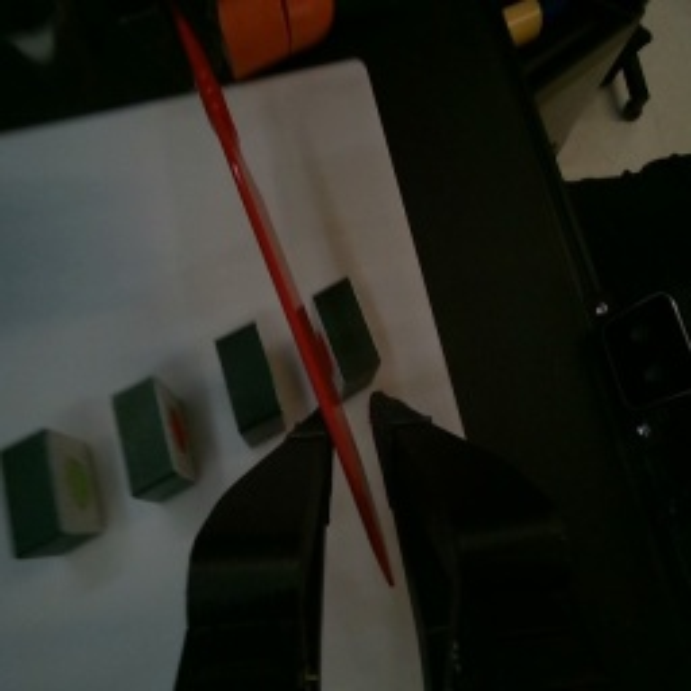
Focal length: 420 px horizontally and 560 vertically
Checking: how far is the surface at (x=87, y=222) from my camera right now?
19.8 cm
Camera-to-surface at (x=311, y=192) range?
21.2 cm
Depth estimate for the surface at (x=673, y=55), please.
91.9 cm
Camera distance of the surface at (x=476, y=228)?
21.8 cm
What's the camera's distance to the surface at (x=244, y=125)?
21.7 cm
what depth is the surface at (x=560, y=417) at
19.8 cm
